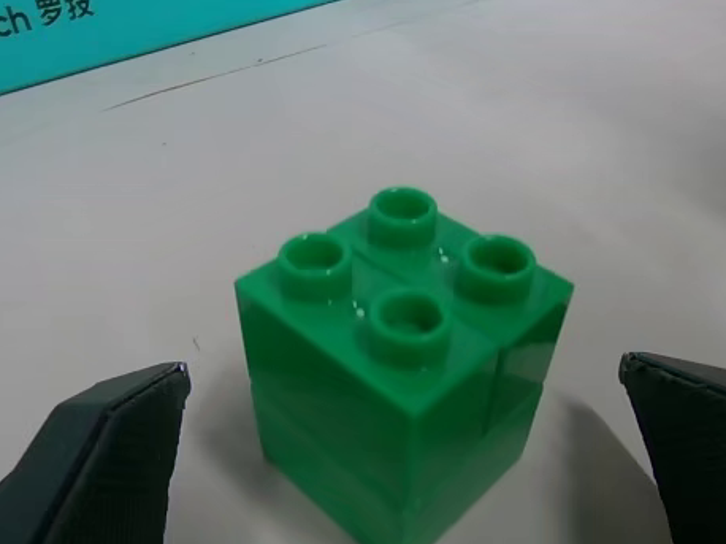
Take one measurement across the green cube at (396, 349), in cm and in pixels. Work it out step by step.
Real span: about 4.6 cm
Opposite edges: (281, 471), (503, 237)
Apparent span = sqrt((503 - 281)^2 + (471 - 237)^2) = 323 px
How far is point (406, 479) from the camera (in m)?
0.07
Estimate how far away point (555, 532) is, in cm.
8.8
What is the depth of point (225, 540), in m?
0.09
